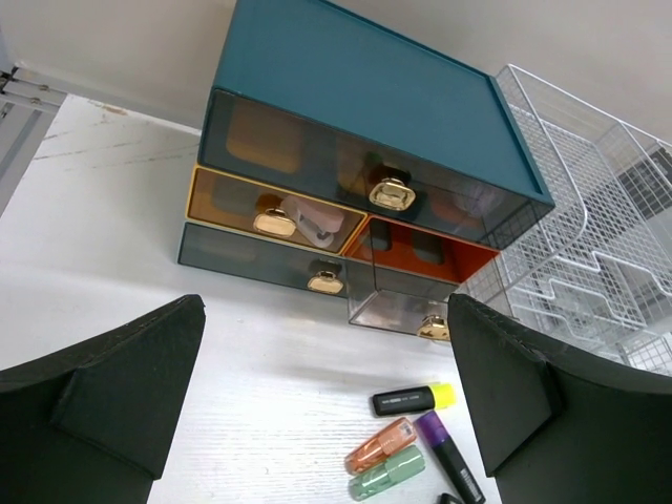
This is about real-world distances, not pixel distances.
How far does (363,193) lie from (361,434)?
0.250 m

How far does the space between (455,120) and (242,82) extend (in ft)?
0.726

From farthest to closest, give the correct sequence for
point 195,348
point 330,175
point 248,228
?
point 248,228 → point 330,175 → point 195,348

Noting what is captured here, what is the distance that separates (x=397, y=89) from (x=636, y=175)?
455 mm

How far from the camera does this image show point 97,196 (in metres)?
0.467

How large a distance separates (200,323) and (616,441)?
0.406 feet

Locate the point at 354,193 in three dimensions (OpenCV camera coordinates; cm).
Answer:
(1.4, -5.8, 37.5)

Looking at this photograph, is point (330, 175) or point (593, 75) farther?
point (593, 75)

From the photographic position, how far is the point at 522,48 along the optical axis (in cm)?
56.0

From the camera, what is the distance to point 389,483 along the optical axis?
402 mm

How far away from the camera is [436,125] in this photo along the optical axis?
0.390 metres

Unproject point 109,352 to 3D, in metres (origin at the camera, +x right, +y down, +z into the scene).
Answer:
(-0.051, 0.021, 0.091)

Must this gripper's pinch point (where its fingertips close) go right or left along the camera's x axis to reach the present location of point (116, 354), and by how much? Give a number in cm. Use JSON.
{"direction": "left", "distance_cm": 4.4}

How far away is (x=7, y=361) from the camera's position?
341mm

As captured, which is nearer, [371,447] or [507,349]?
[507,349]

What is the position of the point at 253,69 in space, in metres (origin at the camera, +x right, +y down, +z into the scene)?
(-0.066, -0.146, 0.317)

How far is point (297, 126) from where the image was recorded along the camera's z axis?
0.316 meters

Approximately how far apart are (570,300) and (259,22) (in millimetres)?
602

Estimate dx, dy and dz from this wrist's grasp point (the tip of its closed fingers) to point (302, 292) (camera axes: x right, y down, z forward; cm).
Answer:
(-3.8, 2.6, 35.4)

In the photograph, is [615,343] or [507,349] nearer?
[507,349]

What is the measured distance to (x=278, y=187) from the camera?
36.4 centimetres

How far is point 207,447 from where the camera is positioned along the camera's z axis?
0.365 metres

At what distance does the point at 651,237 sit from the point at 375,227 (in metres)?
0.415

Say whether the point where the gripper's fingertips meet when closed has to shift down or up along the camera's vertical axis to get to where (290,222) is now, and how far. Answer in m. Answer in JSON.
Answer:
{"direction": "up", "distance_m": 0.050}

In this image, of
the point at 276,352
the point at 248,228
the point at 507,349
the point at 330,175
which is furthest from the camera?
the point at 276,352

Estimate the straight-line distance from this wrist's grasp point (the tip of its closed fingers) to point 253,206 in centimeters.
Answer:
25.3

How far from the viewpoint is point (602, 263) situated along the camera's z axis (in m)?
0.627
